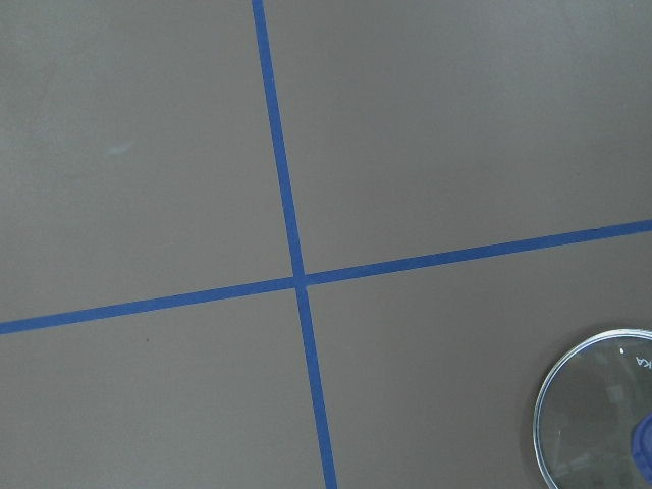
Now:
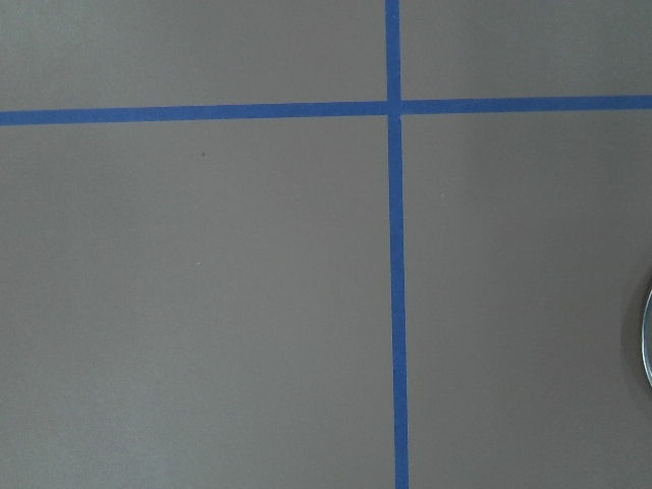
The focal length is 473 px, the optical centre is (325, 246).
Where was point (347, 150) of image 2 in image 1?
[266, 320]
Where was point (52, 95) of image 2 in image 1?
[19, 307]
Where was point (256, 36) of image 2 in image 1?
[181, 239]
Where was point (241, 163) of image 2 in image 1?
[180, 343]
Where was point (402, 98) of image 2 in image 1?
[306, 272]
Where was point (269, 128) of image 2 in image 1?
[199, 311]
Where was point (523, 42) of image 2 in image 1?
[395, 215]
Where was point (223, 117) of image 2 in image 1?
[161, 307]
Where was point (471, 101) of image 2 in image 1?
[361, 267]
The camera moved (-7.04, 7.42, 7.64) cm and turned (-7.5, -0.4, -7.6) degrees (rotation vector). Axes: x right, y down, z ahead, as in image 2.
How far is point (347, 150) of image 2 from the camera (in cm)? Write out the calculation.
Match in image 1: (266, 320)
Lens distortion: small
Corrected for the turn = (266, 320) rotated by (7.5, 0.4, 7.6) degrees = (265, 250)
Parallax in y = 250 - 150 = 100 px
Pixels from centre = 250 - 246 = 4 px
Depth = (focal length * move down - pixels from centre * move ahead) / parallax = (473 * 7.42 - 4 * 7.64) / 100 = (3509.66 - 30.56) / 100 = 3479.1 / 100 = 34.8 cm
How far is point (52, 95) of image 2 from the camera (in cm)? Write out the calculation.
Match in image 1: (19, 307)
Lens distortion: small
Corrected for the turn = (19, 307) rotated by (7.5, 0.4, 7.6) degrees = (23, 204)
Parallax in y = 204 - 95 = 109 px
Pixels from centre = 204 - 246 = -42 px
Depth = (focal length * move down - pixels from centre * move ahead) / parallax = (473 * 7.42 - (-42) * 7.64) / 109 = (3509.66 - (-320.88)) / 109 = 3830.54 / 109 = 35.1 cm
